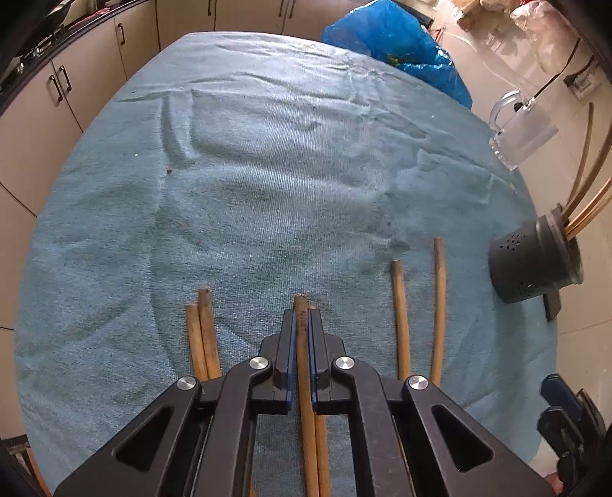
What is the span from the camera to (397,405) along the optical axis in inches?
2.48

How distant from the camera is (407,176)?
19.7 cm

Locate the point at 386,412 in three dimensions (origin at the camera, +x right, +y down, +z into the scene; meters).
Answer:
(0.024, 0.045, 0.054)

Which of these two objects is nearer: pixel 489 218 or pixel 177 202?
pixel 177 202

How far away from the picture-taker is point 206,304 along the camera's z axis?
124 mm

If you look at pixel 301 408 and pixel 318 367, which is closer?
pixel 318 367

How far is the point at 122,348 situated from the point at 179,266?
0.215 feet

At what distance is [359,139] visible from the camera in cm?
19.9

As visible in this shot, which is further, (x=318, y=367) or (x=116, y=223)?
(x=116, y=223)

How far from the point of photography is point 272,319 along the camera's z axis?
0.432ft

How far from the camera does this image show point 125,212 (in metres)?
0.128

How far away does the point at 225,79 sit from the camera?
7.62 inches

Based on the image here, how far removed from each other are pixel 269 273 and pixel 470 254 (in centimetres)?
19.2

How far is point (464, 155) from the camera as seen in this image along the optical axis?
25.0 cm

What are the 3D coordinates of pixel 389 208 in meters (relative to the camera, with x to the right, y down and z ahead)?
(0.069, -0.039, 0.178)

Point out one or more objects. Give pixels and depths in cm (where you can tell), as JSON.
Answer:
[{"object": "table cloth", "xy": [268, 172], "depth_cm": 16.3}, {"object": "glass jug", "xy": [522, 134]}]

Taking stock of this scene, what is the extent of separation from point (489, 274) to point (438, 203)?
0.095m

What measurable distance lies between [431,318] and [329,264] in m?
0.092
